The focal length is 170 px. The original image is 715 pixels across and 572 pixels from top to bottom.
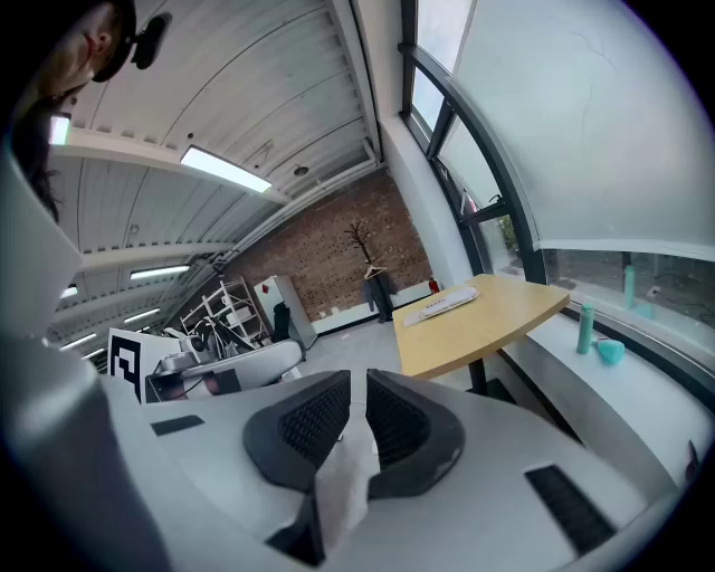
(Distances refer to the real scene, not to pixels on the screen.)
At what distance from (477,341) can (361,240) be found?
281.1cm

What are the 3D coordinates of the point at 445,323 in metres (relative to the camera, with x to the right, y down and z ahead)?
(0.335, 0.138, 0.610)

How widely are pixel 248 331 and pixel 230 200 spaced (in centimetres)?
305.2

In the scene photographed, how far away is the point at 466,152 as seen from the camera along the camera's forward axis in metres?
1.068

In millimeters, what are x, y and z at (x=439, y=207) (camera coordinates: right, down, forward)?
(893, -899, 1671)

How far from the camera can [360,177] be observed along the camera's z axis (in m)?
2.780

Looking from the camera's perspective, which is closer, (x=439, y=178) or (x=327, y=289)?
(x=439, y=178)

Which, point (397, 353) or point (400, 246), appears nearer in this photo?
point (397, 353)

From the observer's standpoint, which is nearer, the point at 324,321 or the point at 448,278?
the point at 448,278

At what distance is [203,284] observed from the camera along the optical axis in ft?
12.610

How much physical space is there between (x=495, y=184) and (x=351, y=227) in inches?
94.38

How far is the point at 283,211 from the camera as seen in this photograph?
2743mm

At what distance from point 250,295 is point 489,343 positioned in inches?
175.81

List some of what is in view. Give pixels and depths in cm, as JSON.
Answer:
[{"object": "bag", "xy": [441, 305], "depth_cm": 70.9}]

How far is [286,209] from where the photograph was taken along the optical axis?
8.920 ft

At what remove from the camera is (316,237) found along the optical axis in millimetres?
3163

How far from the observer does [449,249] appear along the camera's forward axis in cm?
173.9

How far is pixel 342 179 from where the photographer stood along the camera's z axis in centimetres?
256.8
